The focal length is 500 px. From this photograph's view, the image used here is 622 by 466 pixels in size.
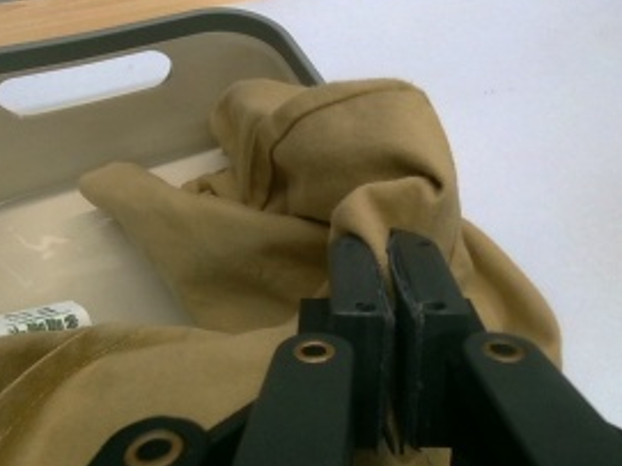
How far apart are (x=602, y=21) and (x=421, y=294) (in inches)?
19.13

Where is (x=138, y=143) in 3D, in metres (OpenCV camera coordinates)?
(-0.101, -0.052, 0.297)

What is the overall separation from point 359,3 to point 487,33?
11.4cm

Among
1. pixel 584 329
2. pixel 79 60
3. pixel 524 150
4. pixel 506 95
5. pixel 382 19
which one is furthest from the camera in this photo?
pixel 382 19

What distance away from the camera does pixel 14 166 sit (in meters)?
0.273

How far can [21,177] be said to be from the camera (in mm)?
279

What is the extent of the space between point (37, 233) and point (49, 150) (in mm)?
46

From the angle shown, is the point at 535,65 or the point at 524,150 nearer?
the point at 524,150

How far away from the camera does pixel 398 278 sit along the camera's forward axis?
9.1 cm

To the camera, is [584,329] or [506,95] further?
[506,95]

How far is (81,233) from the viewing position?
0.919 ft

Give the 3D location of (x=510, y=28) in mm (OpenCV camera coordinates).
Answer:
(174, -177, 429)

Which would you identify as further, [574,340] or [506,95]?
[506,95]

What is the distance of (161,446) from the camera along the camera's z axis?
0.062m

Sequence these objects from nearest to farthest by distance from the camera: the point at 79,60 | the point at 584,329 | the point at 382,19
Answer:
the point at 79,60 → the point at 584,329 → the point at 382,19

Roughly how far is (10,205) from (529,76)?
1.233 ft

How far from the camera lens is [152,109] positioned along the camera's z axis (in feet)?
0.935

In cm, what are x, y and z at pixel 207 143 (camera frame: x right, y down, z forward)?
(-6.4, -5.6, 31.6)

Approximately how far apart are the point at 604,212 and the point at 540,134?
0.242 ft

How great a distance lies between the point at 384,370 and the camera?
82mm

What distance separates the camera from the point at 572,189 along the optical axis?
32.7cm

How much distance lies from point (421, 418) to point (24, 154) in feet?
0.870

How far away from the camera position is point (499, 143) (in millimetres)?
347
